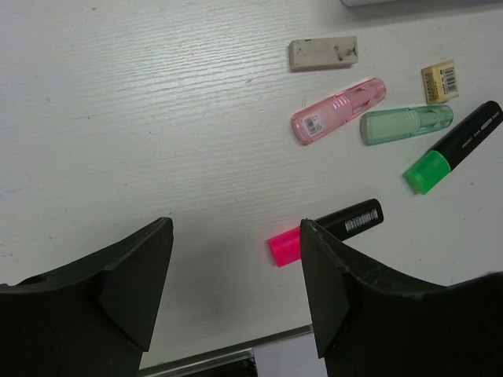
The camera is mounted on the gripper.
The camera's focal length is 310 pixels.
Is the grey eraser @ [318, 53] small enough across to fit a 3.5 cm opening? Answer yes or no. yes
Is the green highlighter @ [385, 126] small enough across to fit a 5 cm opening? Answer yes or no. yes
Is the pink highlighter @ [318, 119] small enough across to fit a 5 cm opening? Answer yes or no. yes
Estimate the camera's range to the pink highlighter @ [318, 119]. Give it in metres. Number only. 0.25
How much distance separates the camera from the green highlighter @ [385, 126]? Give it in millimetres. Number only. 260
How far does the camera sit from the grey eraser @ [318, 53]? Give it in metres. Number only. 0.24
